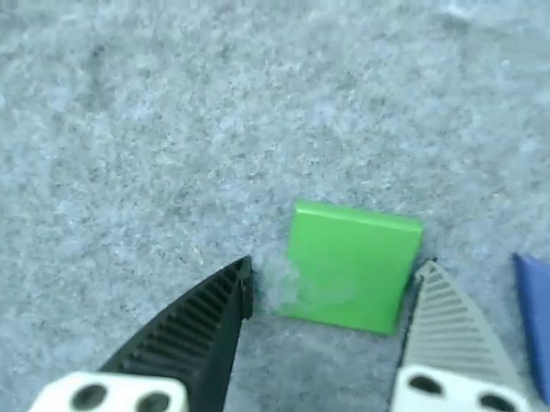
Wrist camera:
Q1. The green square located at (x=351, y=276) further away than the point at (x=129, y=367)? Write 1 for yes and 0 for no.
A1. 1

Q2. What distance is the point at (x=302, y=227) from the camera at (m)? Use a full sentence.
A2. The camera depth at the point at (x=302, y=227) is 0.106 m.

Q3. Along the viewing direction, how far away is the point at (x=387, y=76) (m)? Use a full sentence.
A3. The point at (x=387, y=76) lies at roughly 0.100 m from the camera.

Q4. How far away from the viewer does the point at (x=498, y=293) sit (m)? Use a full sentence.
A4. Measured from the camera, the point at (x=498, y=293) is 0.114 m away.

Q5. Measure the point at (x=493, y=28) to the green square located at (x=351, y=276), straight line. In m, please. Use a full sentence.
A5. Between the point at (x=493, y=28) and the green square located at (x=351, y=276), the distance is 0.071 m.

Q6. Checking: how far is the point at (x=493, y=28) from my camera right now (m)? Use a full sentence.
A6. The camera is separated from the point at (x=493, y=28) by 0.094 m.

